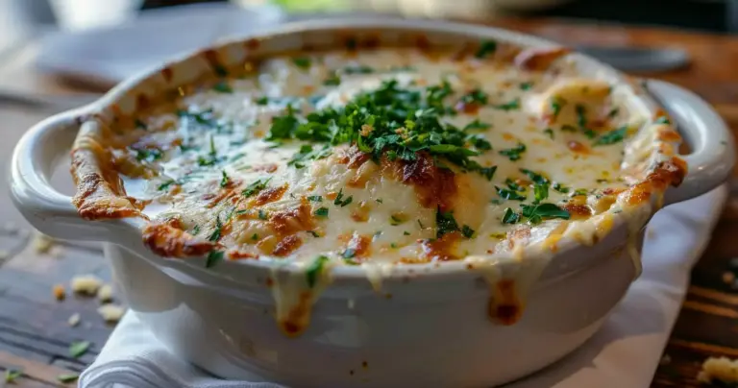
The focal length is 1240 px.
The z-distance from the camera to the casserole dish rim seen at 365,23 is 37.2 cm.
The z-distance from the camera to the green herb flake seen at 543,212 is 27.8 cm.
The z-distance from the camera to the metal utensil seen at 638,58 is 42.4 cm.
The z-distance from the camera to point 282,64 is 36.2 cm.
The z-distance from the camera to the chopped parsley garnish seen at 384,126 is 29.7 cm.
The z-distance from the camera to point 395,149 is 28.6 cm.
